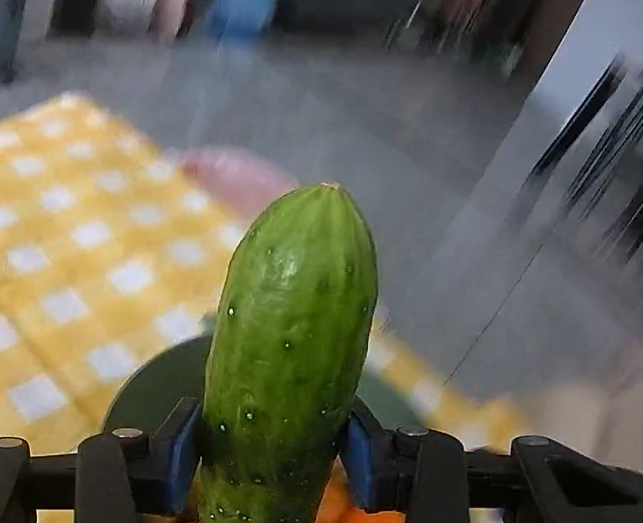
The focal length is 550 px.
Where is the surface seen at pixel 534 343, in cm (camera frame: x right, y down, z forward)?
(56.3, 21.1, 136.5)

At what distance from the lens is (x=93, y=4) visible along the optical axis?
1658mm

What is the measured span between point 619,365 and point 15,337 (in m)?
1.65

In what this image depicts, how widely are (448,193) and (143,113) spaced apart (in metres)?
1.04

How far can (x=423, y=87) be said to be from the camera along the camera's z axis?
2.88m

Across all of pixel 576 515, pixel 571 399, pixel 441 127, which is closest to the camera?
pixel 576 515

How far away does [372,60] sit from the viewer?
2.89 meters

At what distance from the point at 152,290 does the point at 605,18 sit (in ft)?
13.61

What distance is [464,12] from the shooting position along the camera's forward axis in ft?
14.19

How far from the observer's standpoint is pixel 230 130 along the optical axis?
5.169 ft

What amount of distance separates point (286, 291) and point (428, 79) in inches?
127.53

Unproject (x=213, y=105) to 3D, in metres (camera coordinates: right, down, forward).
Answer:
(-0.335, -0.492, 1.665)

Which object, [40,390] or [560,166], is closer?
[40,390]

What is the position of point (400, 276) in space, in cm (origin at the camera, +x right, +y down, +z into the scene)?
(19.2, 3.6, 133.7)

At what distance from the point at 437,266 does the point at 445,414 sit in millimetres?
1066

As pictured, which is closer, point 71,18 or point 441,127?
point 71,18

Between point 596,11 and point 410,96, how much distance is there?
6.781 feet

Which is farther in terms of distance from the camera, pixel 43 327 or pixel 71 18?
pixel 71 18

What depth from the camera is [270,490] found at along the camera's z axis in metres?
0.12

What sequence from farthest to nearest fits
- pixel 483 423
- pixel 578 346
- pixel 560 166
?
pixel 560 166
pixel 578 346
pixel 483 423

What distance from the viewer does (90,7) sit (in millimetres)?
1661

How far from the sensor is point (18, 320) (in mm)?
318

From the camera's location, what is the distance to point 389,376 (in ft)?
1.39
